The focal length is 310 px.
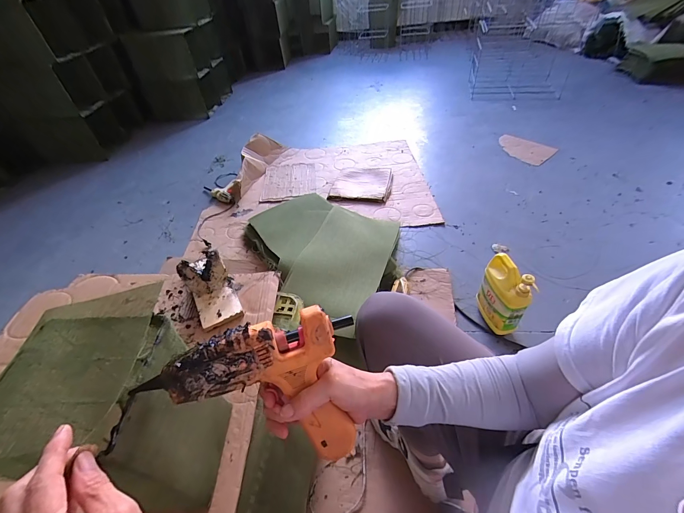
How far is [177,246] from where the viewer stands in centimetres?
133.6

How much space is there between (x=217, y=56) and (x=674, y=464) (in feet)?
9.60

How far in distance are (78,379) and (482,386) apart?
0.42 meters

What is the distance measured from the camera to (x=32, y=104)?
1.68 meters

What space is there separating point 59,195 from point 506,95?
2881mm

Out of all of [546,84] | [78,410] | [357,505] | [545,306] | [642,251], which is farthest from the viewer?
[546,84]

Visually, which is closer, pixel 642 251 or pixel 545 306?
pixel 545 306

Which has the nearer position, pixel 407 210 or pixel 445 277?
pixel 445 277

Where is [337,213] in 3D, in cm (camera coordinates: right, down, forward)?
(-1.6, -17.1, 125.0)

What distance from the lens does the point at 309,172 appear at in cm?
162.8

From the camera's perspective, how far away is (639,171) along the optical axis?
4.714 ft

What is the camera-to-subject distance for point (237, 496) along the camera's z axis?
16.92 inches

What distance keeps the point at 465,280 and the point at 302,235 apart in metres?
0.60

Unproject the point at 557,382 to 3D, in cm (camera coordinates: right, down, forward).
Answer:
(22.4, 13.0, 32.6)

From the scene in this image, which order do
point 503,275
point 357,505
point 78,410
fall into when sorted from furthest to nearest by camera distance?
1. point 503,275
2. point 357,505
3. point 78,410

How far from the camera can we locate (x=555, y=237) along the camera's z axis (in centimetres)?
119.9

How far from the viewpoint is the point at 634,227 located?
1.20 m

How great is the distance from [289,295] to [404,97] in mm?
2065

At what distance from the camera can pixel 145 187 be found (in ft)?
5.50

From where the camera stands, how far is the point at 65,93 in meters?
1.68

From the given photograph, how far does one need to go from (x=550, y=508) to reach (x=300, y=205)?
1.18 meters

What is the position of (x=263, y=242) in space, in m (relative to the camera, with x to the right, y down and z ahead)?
(-0.296, -0.051, 1.184)

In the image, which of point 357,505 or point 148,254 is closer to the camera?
point 357,505
